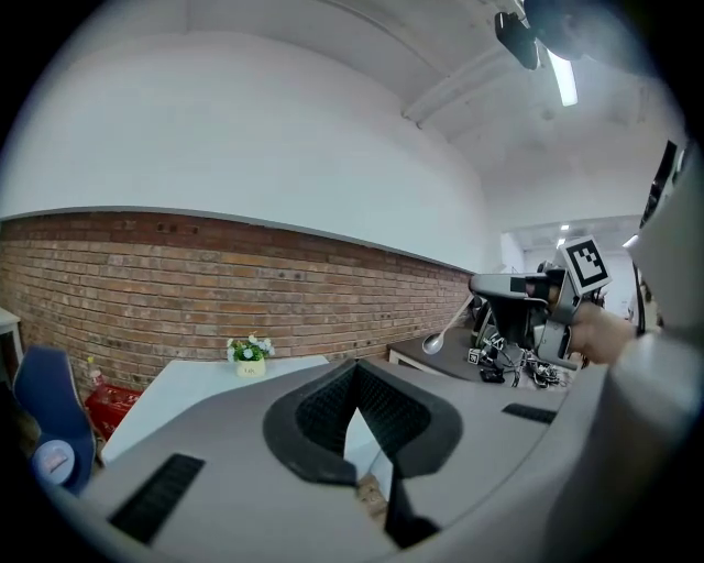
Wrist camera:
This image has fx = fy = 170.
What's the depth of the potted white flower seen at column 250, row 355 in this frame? 550mm
